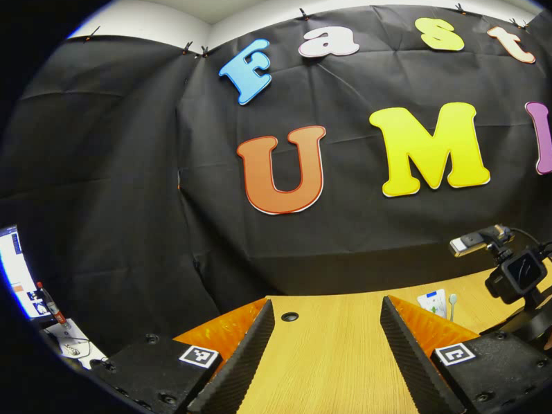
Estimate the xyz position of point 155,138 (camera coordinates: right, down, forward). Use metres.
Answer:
(-0.477, -0.282, 0.722)

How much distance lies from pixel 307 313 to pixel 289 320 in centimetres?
6.0

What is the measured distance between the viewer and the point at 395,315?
0.321 feet

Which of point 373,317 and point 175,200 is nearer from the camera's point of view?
point 373,317

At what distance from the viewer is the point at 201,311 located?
0.722 m

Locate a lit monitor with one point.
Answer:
[14,268]

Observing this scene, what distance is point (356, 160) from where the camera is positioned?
2.040 feet

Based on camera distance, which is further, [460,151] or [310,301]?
[310,301]

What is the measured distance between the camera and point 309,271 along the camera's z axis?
0.702m

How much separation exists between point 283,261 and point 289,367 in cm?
41.5

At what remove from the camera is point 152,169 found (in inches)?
27.75

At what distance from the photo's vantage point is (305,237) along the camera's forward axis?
69.2 centimetres

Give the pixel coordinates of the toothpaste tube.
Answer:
(431,302)

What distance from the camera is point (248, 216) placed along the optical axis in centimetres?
76.1

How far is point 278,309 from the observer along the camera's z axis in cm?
64.6

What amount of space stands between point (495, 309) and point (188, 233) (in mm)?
1022

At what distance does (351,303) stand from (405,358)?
0.607 metres

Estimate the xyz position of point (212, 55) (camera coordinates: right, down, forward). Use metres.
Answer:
(-0.390, -0.850, 0.840)
